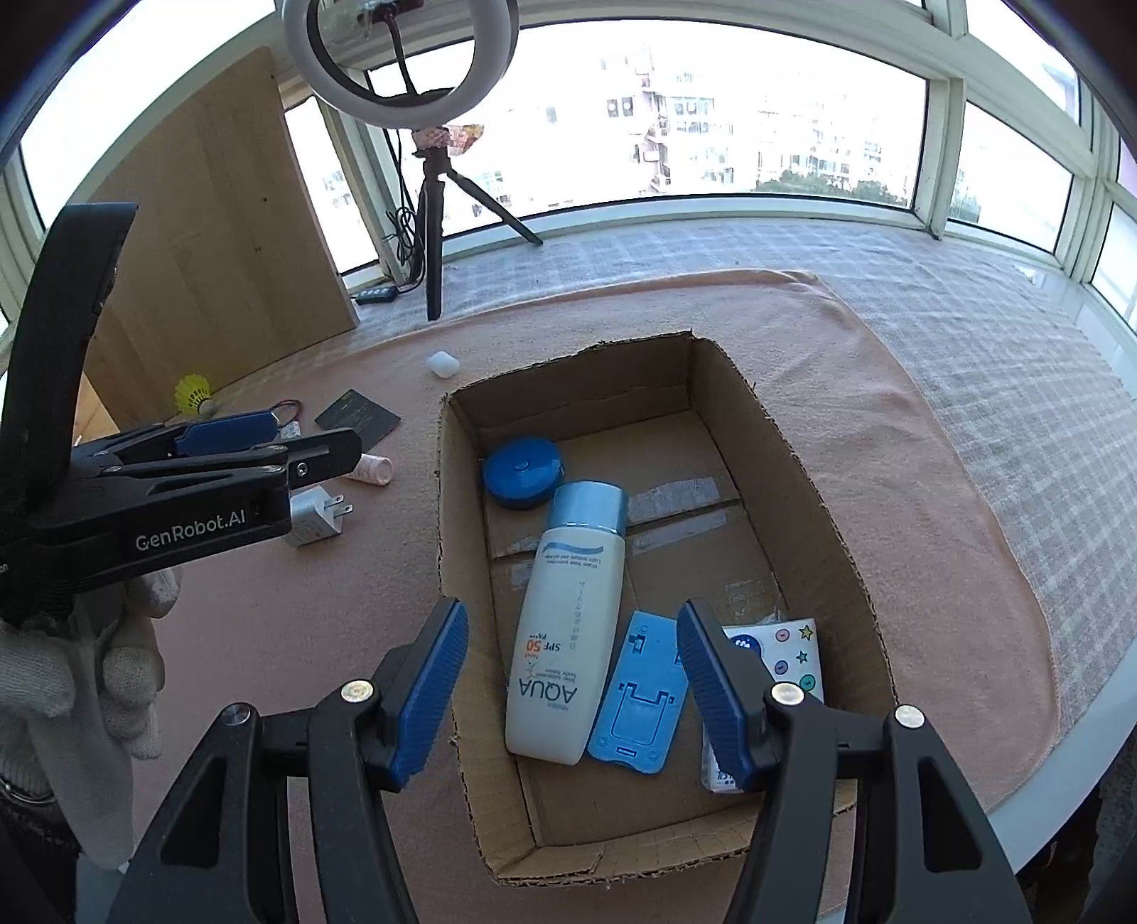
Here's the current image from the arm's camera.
Which edge of the image, right or left, should be trimmed inward to remove the white sunscreen bottle at <566, 630> while keeping the white plug adapter?
right
If the white sunscreen bottle at <566, 630> slides left in the image, does the sideways gap between it and the white plug adapter get smaller?
yes
